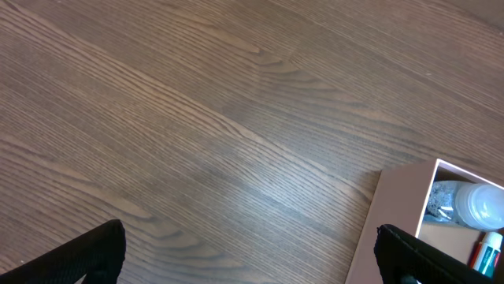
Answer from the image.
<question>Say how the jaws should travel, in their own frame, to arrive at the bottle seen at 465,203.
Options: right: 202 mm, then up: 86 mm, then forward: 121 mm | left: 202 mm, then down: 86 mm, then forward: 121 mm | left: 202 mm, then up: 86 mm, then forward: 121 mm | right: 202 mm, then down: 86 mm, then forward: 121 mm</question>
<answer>right: 202 mm, then down: 86 mm, then forward: 121 mm</answer>
